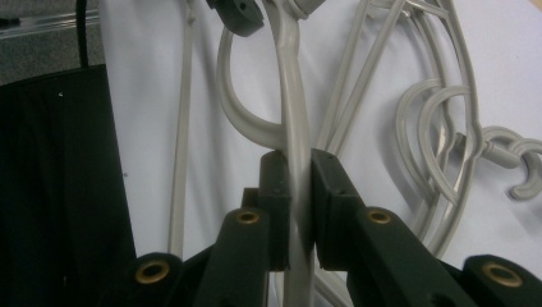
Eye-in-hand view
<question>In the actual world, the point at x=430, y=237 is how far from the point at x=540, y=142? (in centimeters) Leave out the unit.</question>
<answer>13.1</answer>
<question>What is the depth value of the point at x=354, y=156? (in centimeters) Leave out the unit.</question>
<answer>22.6</answer>
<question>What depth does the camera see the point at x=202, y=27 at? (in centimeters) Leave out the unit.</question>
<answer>27.6</answer>
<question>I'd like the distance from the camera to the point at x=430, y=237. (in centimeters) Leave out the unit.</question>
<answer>20.1</answer>
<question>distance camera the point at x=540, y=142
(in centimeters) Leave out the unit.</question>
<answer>22.9</answer>
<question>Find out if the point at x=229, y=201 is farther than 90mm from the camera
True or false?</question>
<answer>True</answer>
